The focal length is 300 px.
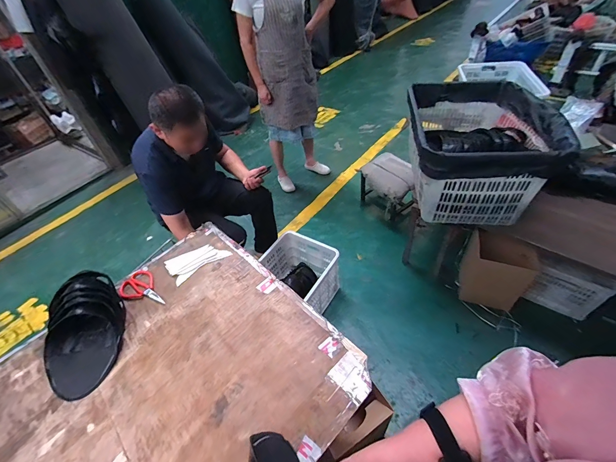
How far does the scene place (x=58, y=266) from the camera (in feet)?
6.50

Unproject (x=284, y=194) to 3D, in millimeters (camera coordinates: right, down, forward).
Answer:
(-172, -272, 2242)

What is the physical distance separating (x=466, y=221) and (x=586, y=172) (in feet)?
2.19

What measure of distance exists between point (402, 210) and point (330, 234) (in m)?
0.52

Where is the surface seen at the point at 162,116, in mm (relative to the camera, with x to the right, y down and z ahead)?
(-499, -392, 1029)

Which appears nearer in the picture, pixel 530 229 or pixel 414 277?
pixel 530 229

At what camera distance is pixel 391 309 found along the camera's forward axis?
155.7 centimetres

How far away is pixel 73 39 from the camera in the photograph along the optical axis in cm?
198.2

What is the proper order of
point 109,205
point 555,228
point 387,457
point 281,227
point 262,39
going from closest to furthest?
1. point 387,457
2. point 555,228
3. point 262,39
4. point 281,227
5. point 109,205

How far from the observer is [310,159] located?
7.707 feet

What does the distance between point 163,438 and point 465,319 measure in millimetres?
1382

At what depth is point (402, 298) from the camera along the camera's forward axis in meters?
1.61

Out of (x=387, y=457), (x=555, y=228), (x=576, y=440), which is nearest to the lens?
(x=576, y=440)

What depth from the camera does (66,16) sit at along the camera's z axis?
1.91 m

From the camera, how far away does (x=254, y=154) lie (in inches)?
105.55

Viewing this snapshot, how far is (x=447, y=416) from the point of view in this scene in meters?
0.36

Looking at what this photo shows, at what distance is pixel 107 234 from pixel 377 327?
1.94 metres

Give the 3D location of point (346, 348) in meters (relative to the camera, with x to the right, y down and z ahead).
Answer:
(0.102, 0.310, 0.793)

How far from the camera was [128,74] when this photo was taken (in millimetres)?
2228

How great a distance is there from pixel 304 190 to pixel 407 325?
4.177 ft

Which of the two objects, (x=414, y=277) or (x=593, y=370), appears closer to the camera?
(x=593, y=370)

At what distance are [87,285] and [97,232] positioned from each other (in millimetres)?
1562

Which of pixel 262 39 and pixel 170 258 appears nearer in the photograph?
pixel 170 258
